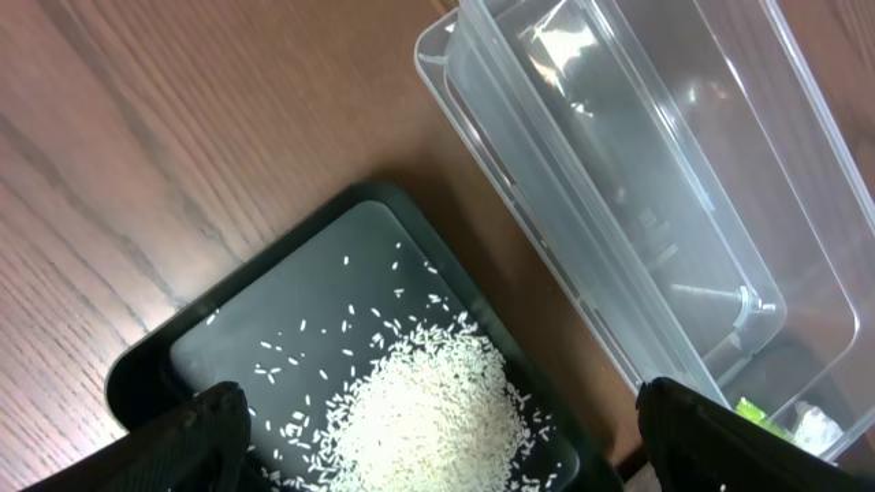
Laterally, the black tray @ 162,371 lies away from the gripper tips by 16.7 cm left.
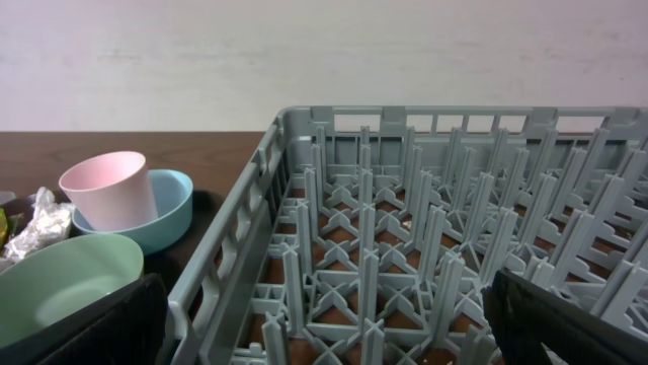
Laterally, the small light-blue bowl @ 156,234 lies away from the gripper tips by 17.0 cm left.
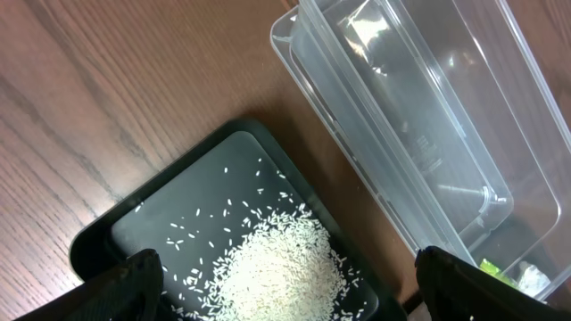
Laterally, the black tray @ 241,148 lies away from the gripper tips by 4.5 cm left.
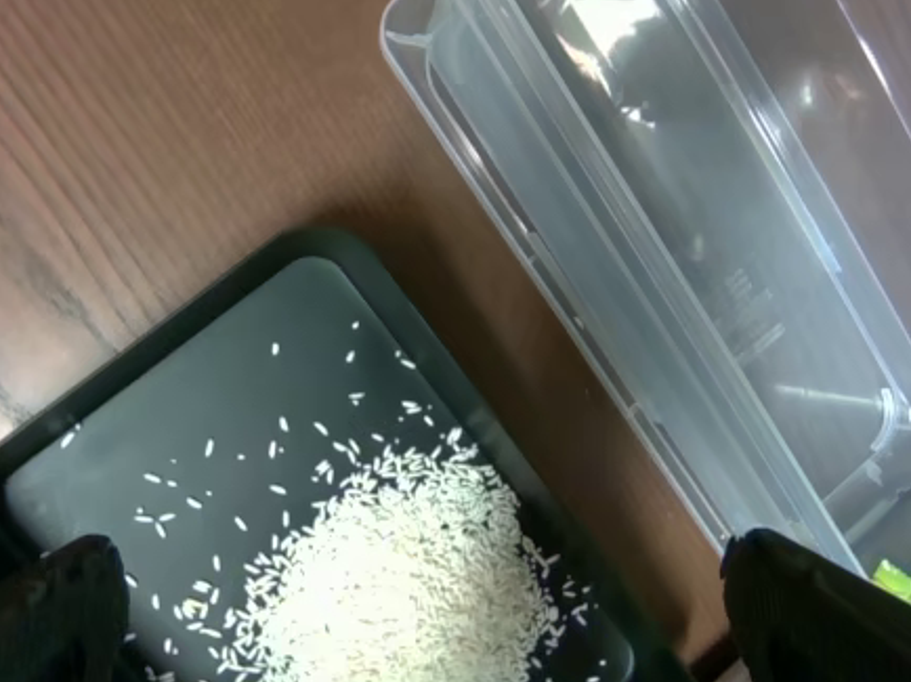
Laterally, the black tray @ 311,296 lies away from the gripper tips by 4.5 cm left.
